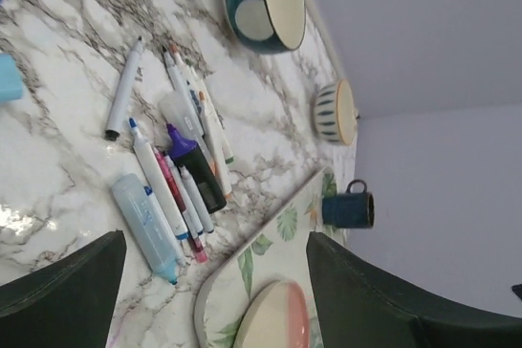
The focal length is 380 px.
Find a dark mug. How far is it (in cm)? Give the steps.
Location: (349, 209)
Edge pixels: (348, 184), (348, 228)
Span in the image = 228 - 184 = 44 px
True span ≈ 8.0 cm
Depth = focal length * true span / span in the image = 380 * 8.0 / 44 = 69.1 cm
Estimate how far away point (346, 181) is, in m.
0.83
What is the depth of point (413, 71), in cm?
79.2
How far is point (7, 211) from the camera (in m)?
0.21
